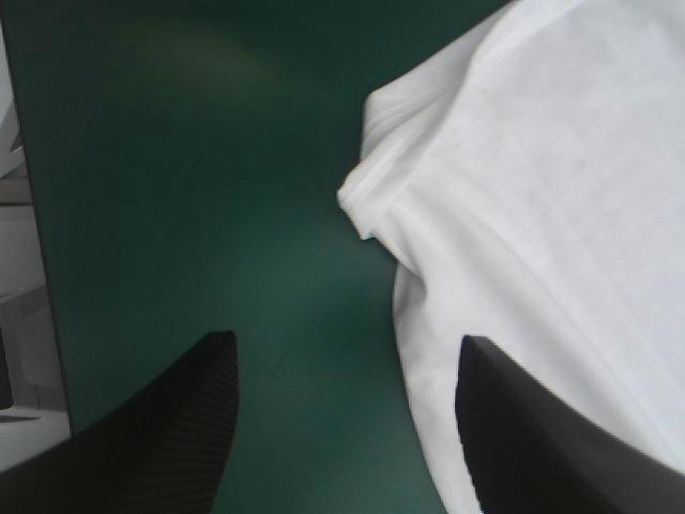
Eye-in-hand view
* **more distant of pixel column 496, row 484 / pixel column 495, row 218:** Pixel column 495, row 218
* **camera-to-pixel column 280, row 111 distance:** 0.31 metres
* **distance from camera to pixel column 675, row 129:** 0.30 metres
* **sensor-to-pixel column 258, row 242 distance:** 0.30 metres
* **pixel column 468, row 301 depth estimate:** 0.28 metres
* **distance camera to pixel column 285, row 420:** 0.29 metres
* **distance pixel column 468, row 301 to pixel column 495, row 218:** 0.05 metres
